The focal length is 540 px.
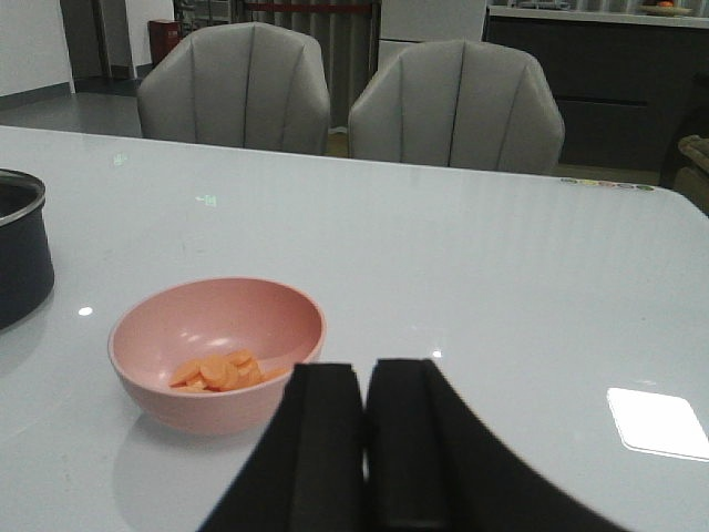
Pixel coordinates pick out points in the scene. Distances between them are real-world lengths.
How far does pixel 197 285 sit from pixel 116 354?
89mm

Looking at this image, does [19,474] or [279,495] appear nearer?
[279,495]

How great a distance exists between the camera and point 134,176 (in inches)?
30.90

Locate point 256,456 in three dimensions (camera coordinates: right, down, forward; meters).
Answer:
(-0.014, 0.030, 0.082)

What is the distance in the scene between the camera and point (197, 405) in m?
0.300

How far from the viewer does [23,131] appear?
0.981 m

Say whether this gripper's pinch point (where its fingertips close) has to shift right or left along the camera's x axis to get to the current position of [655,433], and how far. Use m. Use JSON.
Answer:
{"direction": "right", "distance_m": 0.200}

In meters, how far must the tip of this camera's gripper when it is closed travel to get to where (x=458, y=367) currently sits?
0.318

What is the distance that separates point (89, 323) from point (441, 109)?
1.014 meters

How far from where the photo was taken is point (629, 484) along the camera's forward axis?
0.327m

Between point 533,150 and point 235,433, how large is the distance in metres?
1.013

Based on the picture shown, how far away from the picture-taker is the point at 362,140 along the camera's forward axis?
1237 millimetres

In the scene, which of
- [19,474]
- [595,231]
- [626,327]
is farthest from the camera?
[595,231]

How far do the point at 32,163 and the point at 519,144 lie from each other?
0.935 m

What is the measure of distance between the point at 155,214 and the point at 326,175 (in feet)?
0.891

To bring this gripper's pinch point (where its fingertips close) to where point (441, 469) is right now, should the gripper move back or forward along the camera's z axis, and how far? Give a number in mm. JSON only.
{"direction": "back", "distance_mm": 37}

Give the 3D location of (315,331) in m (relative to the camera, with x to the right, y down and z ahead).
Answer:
(-0.025, 0.055, 0.377)

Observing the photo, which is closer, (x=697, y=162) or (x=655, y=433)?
(x=655, y=433)

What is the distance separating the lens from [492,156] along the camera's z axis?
1.257 m

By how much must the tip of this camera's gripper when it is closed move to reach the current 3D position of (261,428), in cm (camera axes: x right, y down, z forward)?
(-6.1, 8.1, 23.7)

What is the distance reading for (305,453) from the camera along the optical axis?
8.2cm

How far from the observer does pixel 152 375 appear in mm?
369

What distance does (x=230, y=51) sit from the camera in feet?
4.488

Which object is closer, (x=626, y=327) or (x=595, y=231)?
(x=626, y=327)

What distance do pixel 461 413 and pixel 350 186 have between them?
0.712 metres

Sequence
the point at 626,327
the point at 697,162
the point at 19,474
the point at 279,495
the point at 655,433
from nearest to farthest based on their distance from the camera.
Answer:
the point at 279,495, the point at 19,474, the point at 655,433, the point at 626,327, the point at 697,162

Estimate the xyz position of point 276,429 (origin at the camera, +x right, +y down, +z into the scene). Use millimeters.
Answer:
(-12, 29, 89)
